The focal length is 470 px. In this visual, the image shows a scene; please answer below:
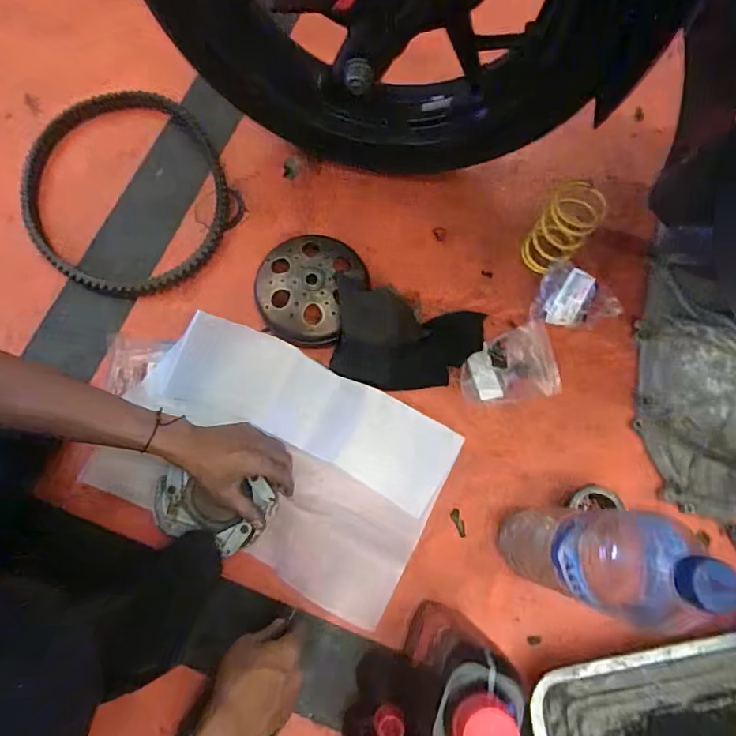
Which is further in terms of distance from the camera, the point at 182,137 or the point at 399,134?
the point at 182,137

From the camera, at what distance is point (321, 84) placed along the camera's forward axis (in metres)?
0.623

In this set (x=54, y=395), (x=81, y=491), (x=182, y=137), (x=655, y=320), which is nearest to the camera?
(x=54, y=395)

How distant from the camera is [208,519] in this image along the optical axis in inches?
22.18

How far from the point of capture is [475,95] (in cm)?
60.2

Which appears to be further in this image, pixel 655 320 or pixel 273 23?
pixel 655 320

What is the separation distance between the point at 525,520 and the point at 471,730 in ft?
0.808

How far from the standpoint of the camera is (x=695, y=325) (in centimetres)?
61.4

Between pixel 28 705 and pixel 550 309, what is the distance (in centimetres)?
72.5

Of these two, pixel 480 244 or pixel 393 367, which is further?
pixel 480 244

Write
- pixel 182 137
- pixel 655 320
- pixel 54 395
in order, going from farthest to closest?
1. pixel 182 137
2. pixel 655 320
3. pixel 54 395

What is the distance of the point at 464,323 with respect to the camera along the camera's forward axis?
64.1cm

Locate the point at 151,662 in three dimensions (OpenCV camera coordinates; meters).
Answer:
(-0.236, 0.321, 0.510)

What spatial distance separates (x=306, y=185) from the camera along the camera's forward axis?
29.07 inches

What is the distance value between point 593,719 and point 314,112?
0.833m

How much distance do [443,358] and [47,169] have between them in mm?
658

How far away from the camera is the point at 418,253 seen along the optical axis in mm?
702

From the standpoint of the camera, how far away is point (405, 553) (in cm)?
54.1

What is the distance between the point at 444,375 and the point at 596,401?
0.208 m

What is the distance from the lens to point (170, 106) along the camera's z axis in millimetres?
738

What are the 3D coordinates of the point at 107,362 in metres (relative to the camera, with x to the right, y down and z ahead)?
(-0.340, -0.008, 0.611)

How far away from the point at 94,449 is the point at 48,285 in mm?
283

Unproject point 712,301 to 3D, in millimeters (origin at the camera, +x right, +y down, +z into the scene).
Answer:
(452, -88, 615)
